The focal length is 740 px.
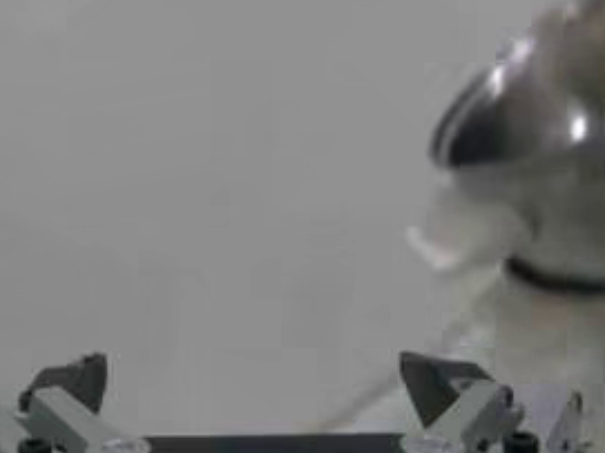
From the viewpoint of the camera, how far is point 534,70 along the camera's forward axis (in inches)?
19.00

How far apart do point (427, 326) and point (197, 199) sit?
254mm

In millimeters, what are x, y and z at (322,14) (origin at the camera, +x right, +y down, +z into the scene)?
(16, -190, 663)

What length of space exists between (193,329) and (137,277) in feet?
0.244

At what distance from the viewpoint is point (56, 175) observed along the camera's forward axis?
2.207 feet

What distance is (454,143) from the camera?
41.7cm

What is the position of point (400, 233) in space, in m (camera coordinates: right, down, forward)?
(0.090, 0.006, 0.714)

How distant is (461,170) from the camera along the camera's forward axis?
0.359m

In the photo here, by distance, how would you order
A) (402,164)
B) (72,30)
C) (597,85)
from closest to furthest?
(597,85), (72,30), (402,164)

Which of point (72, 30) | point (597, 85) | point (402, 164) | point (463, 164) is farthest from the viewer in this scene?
point (402, 164)

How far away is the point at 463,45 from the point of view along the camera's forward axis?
2.231ft

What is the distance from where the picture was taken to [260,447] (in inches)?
7.03

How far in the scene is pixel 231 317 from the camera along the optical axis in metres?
0.718

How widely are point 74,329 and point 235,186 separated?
21.3 cm

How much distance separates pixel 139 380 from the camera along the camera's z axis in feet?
2.377

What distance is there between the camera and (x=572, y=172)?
11.99 inches

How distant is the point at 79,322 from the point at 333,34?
366 millimetres

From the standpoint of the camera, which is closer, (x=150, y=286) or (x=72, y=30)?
(x=72, y=30)

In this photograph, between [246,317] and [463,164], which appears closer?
[463,164]

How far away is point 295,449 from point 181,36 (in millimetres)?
539

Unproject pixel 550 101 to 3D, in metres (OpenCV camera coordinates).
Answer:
(0.153, -0.079, 0.481)

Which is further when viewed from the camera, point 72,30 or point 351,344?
point 351,344

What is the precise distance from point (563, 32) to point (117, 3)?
1.229 ft
